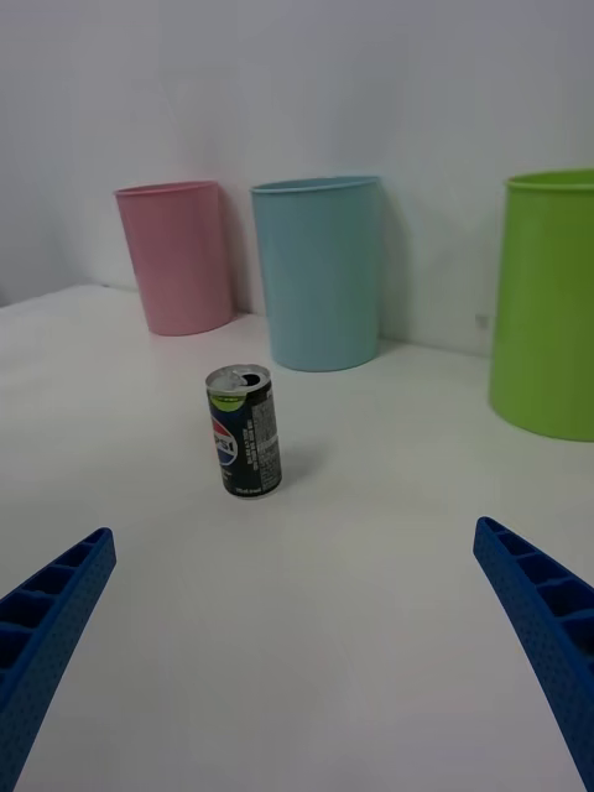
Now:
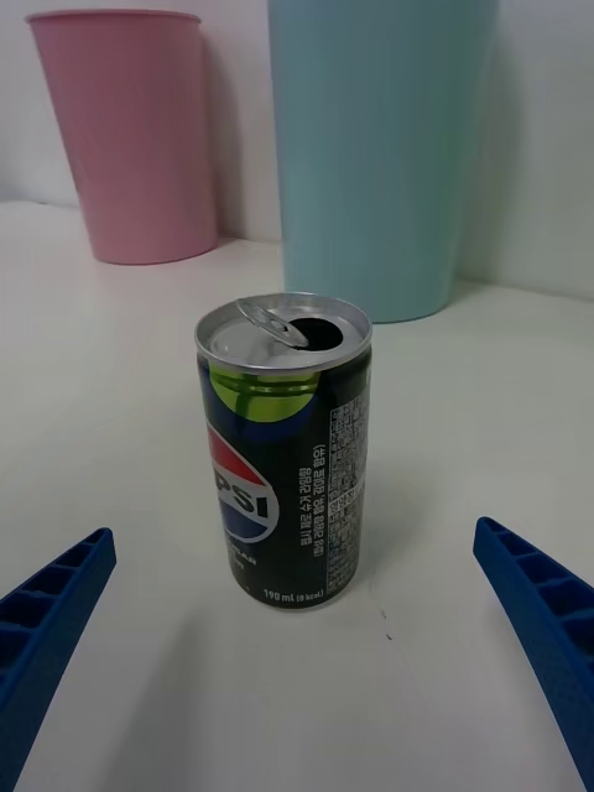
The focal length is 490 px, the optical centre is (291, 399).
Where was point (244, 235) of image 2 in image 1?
[252, 311]
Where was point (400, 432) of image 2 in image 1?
[318, 430]
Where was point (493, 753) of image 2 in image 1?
[317, 536]
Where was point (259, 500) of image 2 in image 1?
[229, 444]
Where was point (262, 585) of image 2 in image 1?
[234, 486]
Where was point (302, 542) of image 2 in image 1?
[248, 462]
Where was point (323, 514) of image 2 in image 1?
[255, 449]
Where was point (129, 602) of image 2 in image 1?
[179, 498]
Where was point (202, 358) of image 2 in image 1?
[207, 390]
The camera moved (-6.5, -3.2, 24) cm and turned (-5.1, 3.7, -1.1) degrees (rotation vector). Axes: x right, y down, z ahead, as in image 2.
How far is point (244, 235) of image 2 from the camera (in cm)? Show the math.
Match in image 1: (252, 311)
Lens distortion: small
Without the rotation = (252, 311) rotated by (5.1, -3.7, 1.1) degrees = (221, 263)
Disparity in y = 263 − 235 = 28 px
Pixels from centre = 263 − 399 = -136 px
Depth = (focal length × move down − pixels from centre × move ahead) / disparity = (490 × (-3.2) − (-136) × 24) / 28 = (-1568 − (-3264)) / 28 = 1696 / 28 = 60.6 cm
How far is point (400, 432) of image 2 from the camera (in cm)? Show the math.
Match in image 1: (318, 430)
Lens distortion: small
Without the rotation = (318, 430) rotated by (5.1, -3.7, 1.1) degrees = (286, 387)
Disparity in x = 286 − 400 = -114 px
Pixels from centre = 286 − 291 = -5 px
Depth = (focal length × move right − pixels from centre × move ahead) / disparity = (490 × (-6.5) − (-5) × 24) / (-114) = (-3185 − (-120)) / (-114) = -3065 / (-114) = 26.9 cm
